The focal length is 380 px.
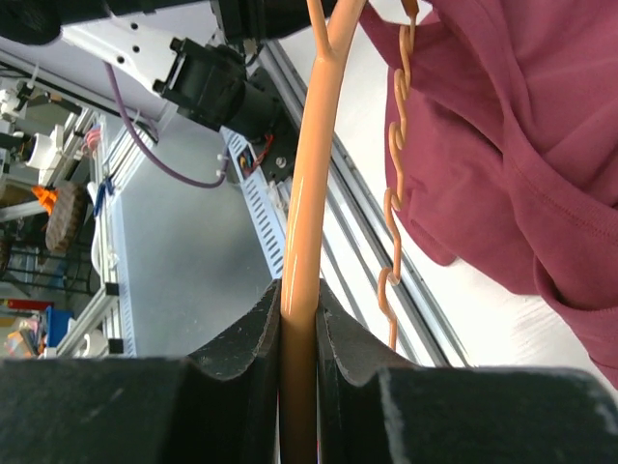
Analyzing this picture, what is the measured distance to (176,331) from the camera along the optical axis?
572 millimetres

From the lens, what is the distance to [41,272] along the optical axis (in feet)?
11.341

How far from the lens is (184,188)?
0.653 m

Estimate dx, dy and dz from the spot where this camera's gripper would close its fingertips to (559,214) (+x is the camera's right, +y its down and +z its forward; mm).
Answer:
(155, -33, 76)

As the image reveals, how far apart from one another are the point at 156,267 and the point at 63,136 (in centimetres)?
93.5

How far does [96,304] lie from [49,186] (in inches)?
32.86

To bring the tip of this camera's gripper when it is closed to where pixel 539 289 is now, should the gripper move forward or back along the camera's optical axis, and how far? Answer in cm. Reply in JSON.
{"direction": "forward", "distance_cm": 9.2}

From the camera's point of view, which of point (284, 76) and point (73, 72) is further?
point (73, 72)

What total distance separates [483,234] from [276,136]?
30.7 centimetres

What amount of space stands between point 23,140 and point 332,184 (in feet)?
4.433

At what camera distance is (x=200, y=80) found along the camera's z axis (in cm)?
40.1

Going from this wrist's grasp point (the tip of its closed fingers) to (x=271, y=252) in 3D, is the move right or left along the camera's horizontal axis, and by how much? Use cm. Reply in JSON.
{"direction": "left", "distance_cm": 4.1}

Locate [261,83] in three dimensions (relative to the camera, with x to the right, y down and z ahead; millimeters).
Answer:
(-69, -218, 543)

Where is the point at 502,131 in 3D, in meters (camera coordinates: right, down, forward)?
(0.137, -0.073, 0.265)

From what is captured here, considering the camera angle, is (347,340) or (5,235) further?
(5,235)

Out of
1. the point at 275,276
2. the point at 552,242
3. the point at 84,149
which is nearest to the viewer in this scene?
the point at 552,242

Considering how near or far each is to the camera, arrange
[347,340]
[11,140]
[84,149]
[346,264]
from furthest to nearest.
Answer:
[11,140] → [84,149] → [346,264] → [347,340]

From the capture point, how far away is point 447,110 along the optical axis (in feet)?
0.983

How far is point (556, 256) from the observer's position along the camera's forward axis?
0.758 feet

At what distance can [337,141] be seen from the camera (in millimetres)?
429

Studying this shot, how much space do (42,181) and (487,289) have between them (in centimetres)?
151.0

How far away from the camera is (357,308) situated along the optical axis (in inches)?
14.24

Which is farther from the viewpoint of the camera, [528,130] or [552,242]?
[528,130]

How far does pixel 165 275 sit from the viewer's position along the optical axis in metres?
0.632

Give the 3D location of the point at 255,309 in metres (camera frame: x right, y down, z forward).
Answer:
(-0.015, 0.022, 0.110)

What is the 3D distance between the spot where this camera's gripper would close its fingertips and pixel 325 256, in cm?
25.3

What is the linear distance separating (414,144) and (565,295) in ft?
0.572
